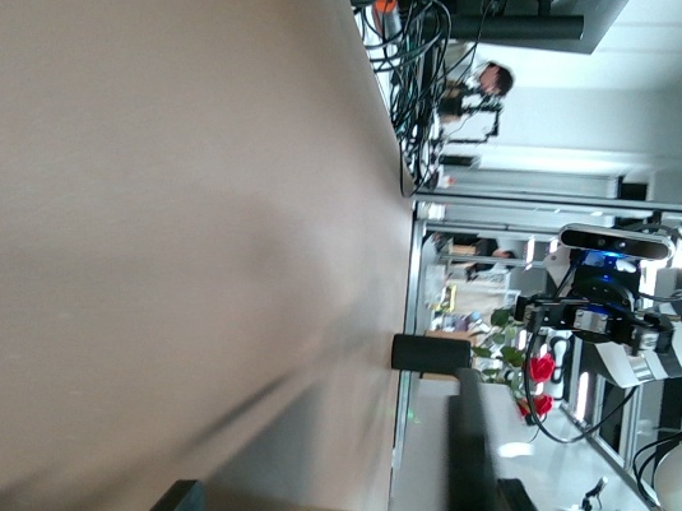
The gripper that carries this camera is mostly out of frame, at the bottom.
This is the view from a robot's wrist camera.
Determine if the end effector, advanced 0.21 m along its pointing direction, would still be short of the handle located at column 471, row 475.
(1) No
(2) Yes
(1) No
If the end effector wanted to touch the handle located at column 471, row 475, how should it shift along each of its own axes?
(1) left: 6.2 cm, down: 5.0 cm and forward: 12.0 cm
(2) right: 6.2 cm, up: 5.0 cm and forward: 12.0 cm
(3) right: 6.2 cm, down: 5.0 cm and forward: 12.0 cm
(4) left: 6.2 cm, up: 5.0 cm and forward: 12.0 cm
(3) right: 6.2 cm, down: 5.0 cm and forward: 12.0 cm
